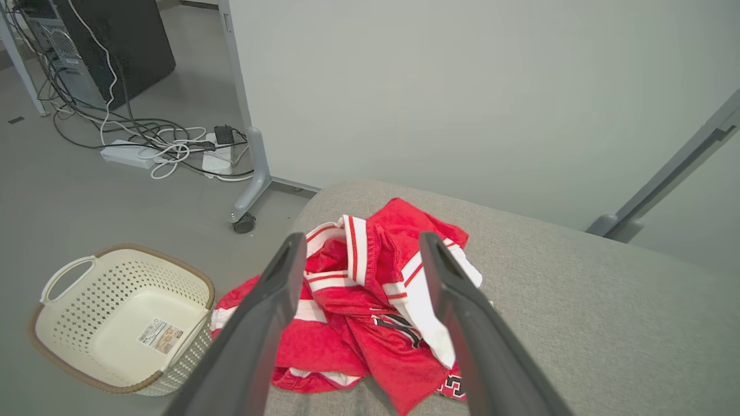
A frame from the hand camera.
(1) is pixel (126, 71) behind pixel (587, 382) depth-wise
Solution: Yes.
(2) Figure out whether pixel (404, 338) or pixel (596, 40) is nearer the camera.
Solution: Pixel (404, 338).
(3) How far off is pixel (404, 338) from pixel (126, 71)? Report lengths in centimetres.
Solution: Approximately 160.1 cm.
